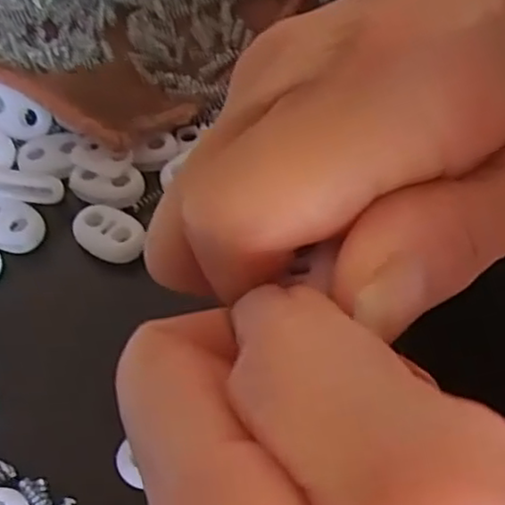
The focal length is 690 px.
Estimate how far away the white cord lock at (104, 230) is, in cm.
20.0
